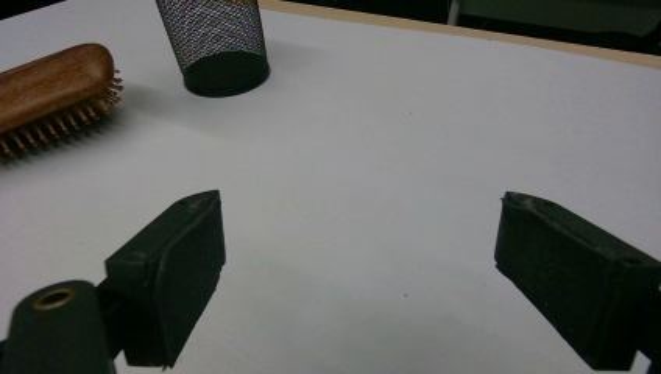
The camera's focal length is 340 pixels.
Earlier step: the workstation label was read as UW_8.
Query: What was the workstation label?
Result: The workstation label was UW_8.
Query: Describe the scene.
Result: A white tabletop fills most of the view, with a wooden brush at the left edge and a black mesh cup near the top. Two dark gripper fingers reach in from the lower left and lower right, with nothing held between them.
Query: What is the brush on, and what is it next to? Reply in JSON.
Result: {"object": "brush", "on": "white table", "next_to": "black mesh cup"}
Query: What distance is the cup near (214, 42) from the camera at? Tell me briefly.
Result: Depth: 27.2 cm.
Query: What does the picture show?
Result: A robot gripper's open dark fingers are over a white table that has a wooden brush and a black mesh holder on it.
